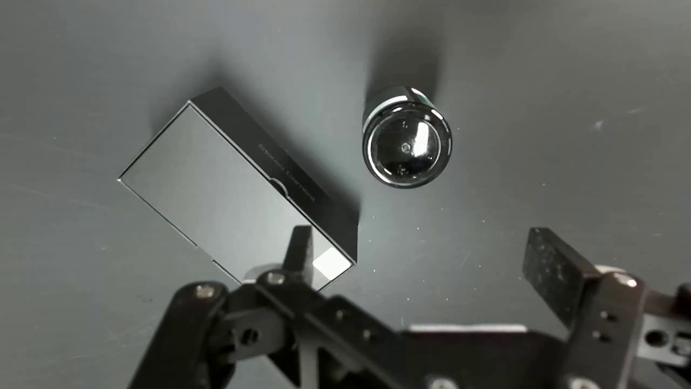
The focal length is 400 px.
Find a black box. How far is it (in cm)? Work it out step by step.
Pixel: (226, 195)
Edges: (164, 127), (333, 280)
Apparent size = sqrt((333 - 164)^2 + (280 - 127)^2) = 228 px
Physical size: about 19.6 cm
Distance = focal length * physical size / apparent size = 400 * 19.6 / 228 = 34.4 cm
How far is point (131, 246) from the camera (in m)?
0.46
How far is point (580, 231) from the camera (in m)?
0.43
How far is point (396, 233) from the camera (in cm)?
43.5
